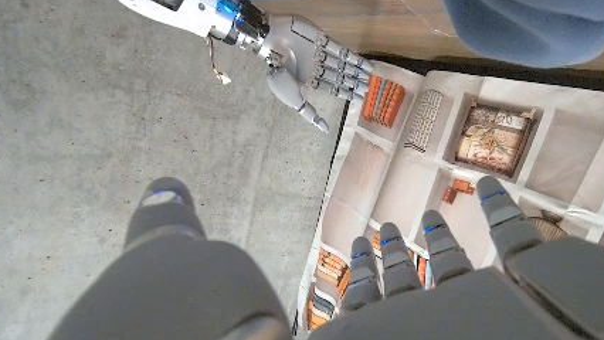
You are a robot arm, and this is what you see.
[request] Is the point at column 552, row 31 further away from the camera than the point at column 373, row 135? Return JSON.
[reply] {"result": false}
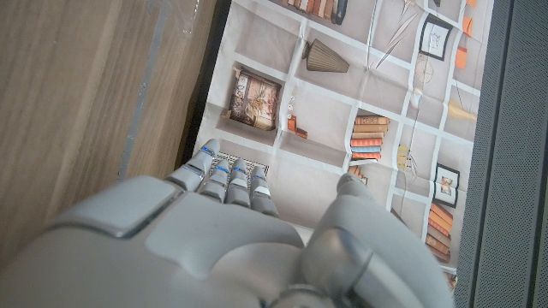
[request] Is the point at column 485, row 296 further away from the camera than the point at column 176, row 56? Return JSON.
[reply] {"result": true}
